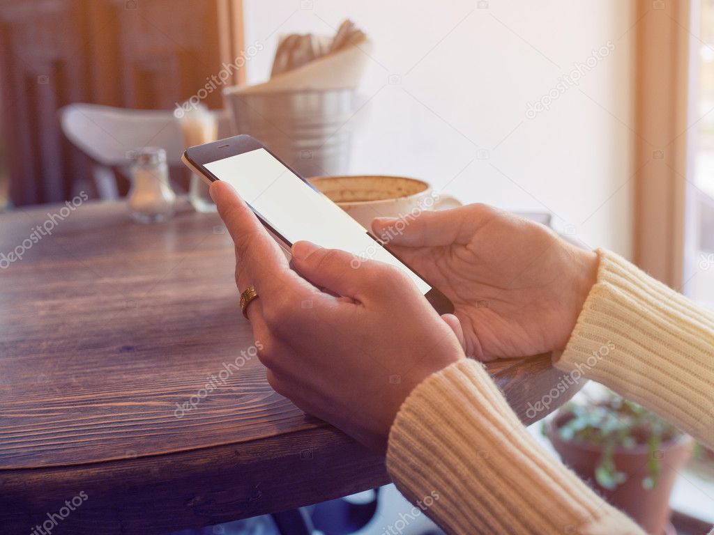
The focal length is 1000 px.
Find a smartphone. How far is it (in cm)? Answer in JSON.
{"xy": [293, 204], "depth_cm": 40.0}
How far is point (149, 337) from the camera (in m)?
0.395
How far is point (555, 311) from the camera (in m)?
0.387
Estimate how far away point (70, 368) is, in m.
0.372
